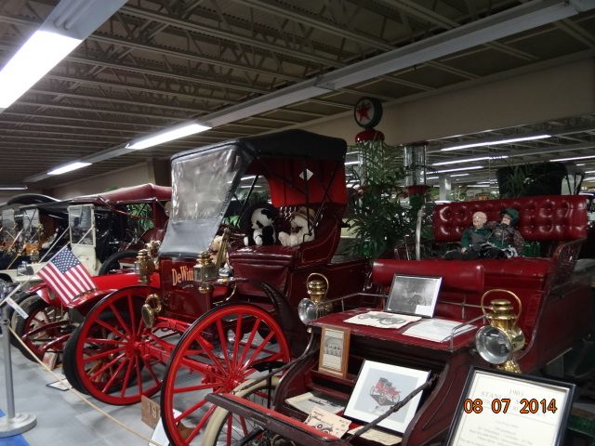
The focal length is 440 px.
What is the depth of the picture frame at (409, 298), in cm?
279.3
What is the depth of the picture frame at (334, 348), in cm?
243.2
